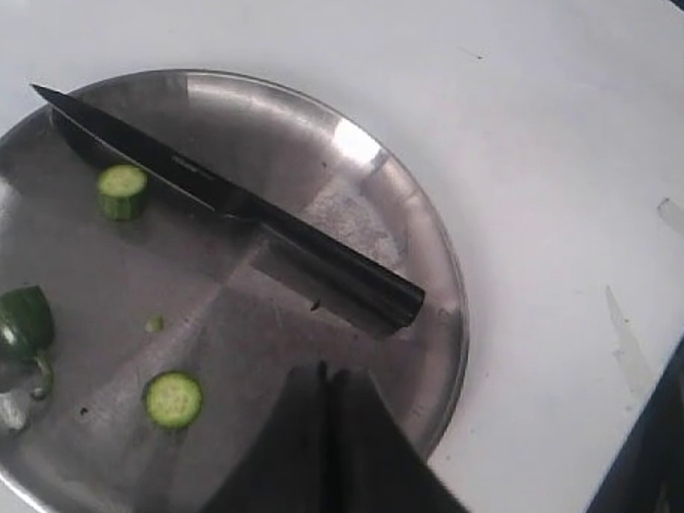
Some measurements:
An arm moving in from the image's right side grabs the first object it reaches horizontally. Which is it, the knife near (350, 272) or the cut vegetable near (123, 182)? The knife
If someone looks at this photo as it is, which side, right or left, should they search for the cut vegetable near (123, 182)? Left
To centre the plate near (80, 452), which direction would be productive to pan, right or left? Left
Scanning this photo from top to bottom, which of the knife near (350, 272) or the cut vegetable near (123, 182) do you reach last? The knife
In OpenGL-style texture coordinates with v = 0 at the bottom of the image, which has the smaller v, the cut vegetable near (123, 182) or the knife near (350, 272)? The knife
